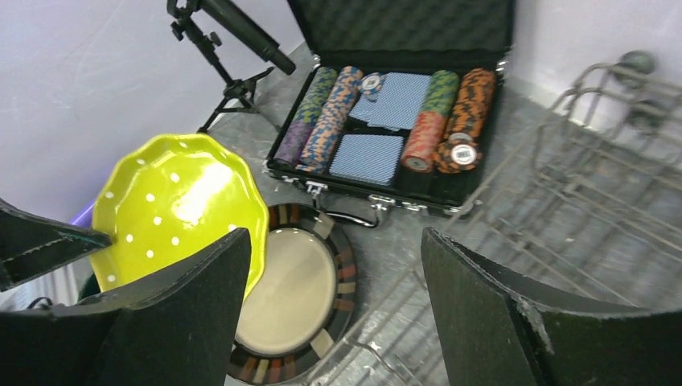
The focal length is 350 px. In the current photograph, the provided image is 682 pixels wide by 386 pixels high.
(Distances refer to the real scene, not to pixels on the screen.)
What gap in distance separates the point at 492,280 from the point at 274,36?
70.3 cm

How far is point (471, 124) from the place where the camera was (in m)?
0.408

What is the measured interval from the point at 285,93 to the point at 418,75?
253 mm

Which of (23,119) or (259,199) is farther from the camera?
(23,119)

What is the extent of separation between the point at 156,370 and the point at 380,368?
342 millimetres

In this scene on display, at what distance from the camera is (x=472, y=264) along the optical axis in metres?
0.099

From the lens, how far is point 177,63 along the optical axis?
61.8 cm

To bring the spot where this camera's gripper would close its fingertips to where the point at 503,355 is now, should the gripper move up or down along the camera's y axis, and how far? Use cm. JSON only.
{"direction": "down", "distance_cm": 1.8}

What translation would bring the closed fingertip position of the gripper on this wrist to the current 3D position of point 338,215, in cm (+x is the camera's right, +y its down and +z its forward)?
(0.0, 1.1, 31.0)

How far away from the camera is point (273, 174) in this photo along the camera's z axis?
50.7 cm

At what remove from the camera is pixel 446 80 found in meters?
0.448

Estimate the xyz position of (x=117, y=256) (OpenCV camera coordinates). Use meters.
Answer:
(-0.226, 0.064, 0.350)

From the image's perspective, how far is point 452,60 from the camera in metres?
0.460

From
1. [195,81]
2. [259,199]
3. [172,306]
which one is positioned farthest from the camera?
[195,81]

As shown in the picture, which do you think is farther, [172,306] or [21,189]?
[21,189]

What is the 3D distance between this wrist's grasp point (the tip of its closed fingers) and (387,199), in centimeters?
27.2

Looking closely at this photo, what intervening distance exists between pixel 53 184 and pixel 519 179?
2.487 feet

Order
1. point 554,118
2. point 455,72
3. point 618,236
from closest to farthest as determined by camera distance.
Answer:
point 618,236 → point 554,118 → point 455,72

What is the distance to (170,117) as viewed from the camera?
2.193 ft

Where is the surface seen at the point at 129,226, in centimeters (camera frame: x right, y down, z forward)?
(-21.4, 3.3, 35.3)

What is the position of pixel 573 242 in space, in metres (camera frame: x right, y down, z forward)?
(0.240, 0.050, 0.354)

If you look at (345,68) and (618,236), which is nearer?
(618,236)

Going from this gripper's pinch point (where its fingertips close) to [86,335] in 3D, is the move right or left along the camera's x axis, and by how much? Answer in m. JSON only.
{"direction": "left", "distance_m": 0.037}

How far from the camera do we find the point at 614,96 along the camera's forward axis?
349 millimetres

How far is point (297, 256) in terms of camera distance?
1.490 ft

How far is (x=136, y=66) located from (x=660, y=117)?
71.5 centimetres

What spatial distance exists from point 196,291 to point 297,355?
0.336 m
